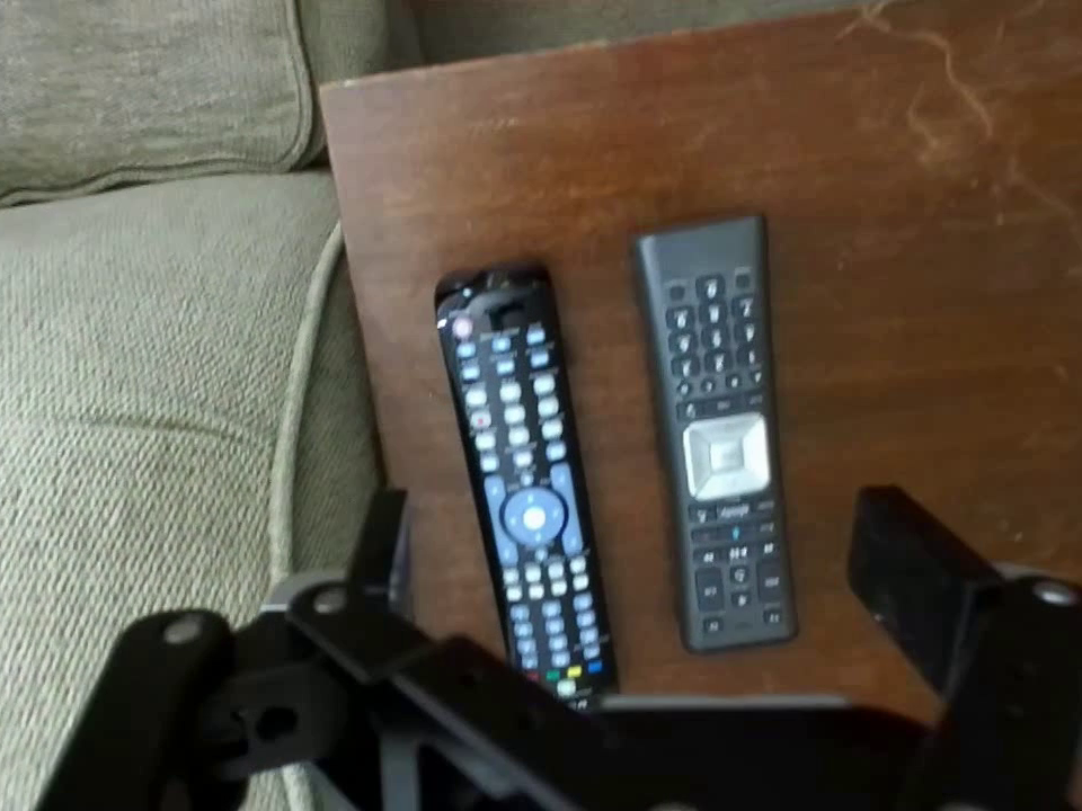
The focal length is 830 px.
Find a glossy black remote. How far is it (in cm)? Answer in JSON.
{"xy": [496, 317], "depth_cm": 32.8}
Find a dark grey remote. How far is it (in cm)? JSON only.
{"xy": [701, 263], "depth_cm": 32.0}
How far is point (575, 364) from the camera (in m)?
0.358
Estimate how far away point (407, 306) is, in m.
0.353
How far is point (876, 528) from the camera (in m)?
0.151
